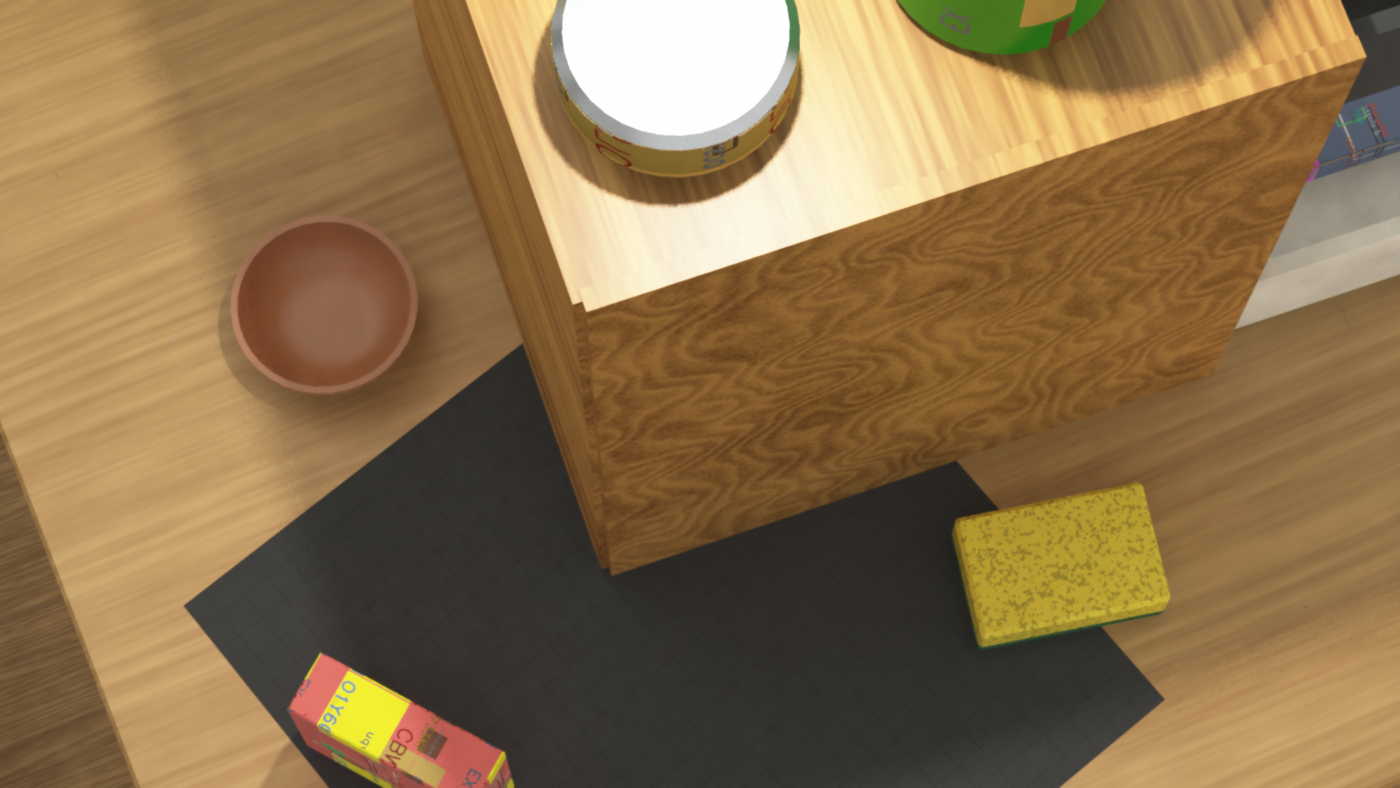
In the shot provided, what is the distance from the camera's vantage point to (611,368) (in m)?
1.279

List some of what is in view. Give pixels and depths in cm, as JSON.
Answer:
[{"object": "sponge", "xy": [1060, 566], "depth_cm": 154.9}]

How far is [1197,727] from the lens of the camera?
1.556m

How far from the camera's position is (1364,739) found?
1.555m

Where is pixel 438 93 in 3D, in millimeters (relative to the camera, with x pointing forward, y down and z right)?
(1621, -138, -120)

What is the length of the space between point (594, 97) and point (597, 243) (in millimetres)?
53

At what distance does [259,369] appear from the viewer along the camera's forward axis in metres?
1.575

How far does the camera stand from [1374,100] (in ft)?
5.273

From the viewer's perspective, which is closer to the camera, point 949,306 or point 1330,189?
point 949,306

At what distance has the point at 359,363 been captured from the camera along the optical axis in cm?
159.7

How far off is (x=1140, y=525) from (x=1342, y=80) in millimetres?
348

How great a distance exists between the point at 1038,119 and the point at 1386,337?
43.2 cm

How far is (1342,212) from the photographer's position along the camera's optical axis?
1.612 metres

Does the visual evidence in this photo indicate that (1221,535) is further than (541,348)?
Yes

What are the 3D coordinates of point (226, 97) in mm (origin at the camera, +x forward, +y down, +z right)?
(1640, -138, -220)

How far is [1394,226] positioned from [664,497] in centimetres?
34.4

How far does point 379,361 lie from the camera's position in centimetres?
159.1

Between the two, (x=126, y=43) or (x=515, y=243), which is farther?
(x=126, y=43)
